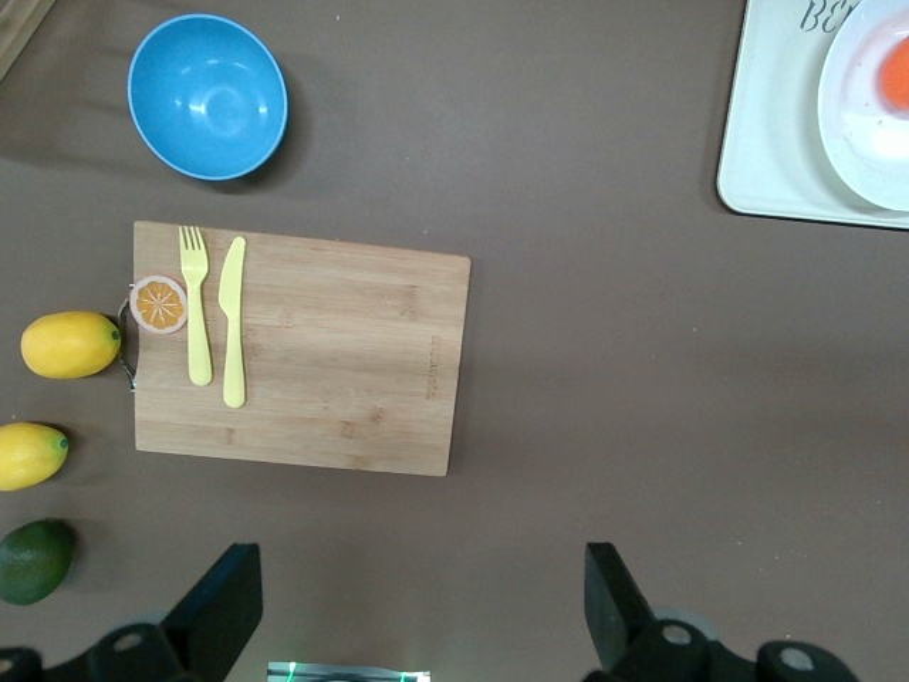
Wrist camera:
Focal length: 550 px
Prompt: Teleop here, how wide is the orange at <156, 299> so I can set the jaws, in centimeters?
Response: 5.6 centimeters

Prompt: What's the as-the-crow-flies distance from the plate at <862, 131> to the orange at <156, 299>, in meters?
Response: 0.735 meters

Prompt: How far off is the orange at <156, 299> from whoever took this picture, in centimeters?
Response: 54.0 centimeters

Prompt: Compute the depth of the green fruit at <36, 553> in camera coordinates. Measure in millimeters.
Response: 552 millimeters

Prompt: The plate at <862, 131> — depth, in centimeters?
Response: 56.2 centimeters

